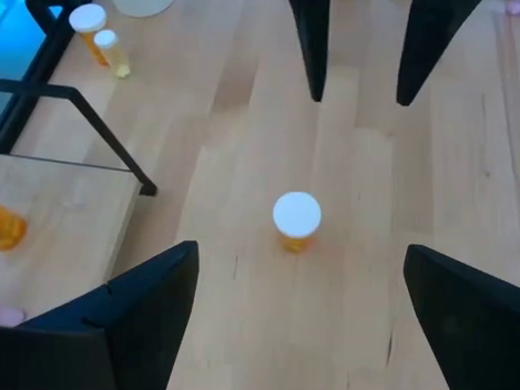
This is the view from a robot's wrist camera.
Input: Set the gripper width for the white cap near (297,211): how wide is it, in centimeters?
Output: Something like 4.4cm.
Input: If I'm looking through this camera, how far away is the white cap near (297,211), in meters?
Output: That's 0.337m.
